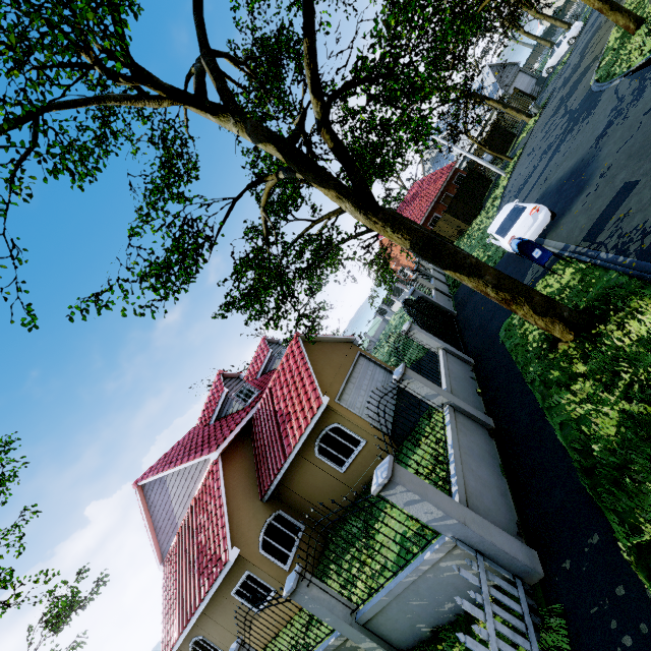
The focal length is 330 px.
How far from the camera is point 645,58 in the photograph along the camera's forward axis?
38.8 ft

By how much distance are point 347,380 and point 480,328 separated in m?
6.07

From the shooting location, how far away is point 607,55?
1723 centimetres

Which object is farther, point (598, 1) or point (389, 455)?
point (598, 1)

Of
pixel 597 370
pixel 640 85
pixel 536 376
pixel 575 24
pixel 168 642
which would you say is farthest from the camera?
pixel 575 24

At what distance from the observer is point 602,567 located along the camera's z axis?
376 cm

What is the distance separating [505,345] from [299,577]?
7.61m

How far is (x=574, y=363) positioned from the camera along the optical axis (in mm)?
5969

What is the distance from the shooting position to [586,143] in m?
12.6

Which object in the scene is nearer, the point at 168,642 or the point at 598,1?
the point at 598,1

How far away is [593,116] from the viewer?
45.1 ft

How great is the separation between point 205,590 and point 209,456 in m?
5.01

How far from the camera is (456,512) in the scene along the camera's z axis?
4.57 meters

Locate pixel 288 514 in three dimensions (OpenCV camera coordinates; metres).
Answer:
(-1.68, 8.53, 14.72)

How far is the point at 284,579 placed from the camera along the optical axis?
12492 millimetres

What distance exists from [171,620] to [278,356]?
607 inches

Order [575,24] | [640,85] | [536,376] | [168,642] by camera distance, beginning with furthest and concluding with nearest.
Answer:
[575,24] > [168,642] > [640,85] > [536,376]

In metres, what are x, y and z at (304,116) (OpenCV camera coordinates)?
(-0.48, -4.82, 7.51)

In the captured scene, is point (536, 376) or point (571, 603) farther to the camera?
point (536, 376)

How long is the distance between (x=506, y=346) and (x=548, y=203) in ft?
24.7

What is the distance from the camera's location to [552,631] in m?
3.77

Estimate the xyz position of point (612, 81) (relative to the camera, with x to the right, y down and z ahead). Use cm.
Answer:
(1237, -1048, 1401)

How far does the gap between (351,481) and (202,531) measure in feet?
23.5
